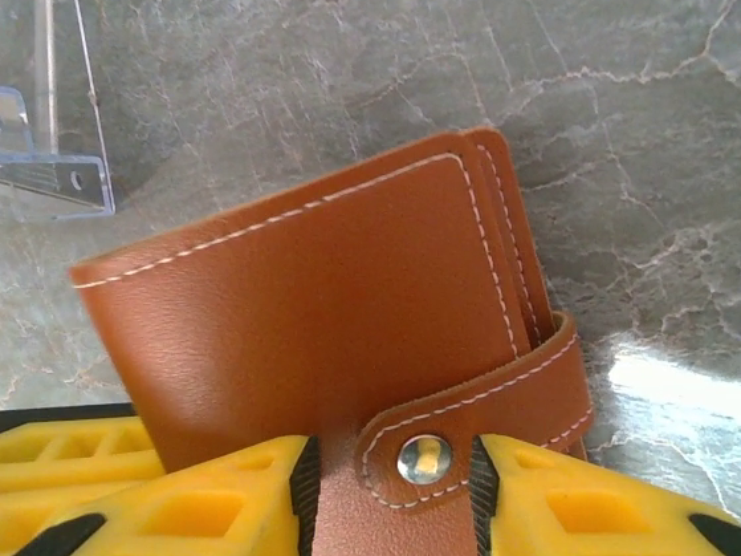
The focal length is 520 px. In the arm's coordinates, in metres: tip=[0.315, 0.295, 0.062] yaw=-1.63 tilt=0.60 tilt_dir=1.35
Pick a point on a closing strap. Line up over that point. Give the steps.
Closing strap: at (493, 393)
Spot straight below the gripper: (394, 457)
Error right in the picture ≈ 0.013 m
Error up in the picture ≈ 0.012 m
Picture right, in the arm's axes = (cos(yaw), sin(yaw)) = (cos(-1.63), sin(-1.63)) = (-0.059, -0.998)
Picture up, in the arm's axes = (-sin(yaw), cos(yaw)) = (0.998, -0.059)
Move = error right * picture right + error up * picture up = 0.013 * (-0.059, -0.998) + 0.012 * (0.998, -0.059) = (0.011, -0.014) m
New position = tip + move = (0.315, 0.295) + (0.011, -0.014) = (0.326, 0.281) m
Length of the move = sqrt(0.011^2 + (-0.014)^2) = 0.018 m
Lined up before moving (within 0.02 m)? 0.018 < 0.02, so yes
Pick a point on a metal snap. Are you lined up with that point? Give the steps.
Metal snap: at (423, 458)
Spot straight below the gripper: (394, 457)
Error right in the picture ≈ 0.005 m
Error up in the picture ≈ 0.001 m
Picture right, in the arm's axes = (cos(yaw), sin(yaw)) = (cos(-1.63), sin(-1.63)) = (-0.059, -0.998)
Picture up, in the arm's axes = (-sin(yaw), cos(yaw)) = (0.998, -0.059)
Move = error right * picture right + error up * picture up = 0.005 * (-0.059, -0.998) + 0.001 * (0.998, -0.059) = (0.001, -0.005) m
New position = tip + move = (0.315, 0.295) + (0.001, -0.005) = (0.316, 0.290) m
Length of the move = sqrt(0.001^2 + (-0.005)^2) = 0.005 m
Lined up (within 0.02 m)? 0.005 < 0.02, so yes
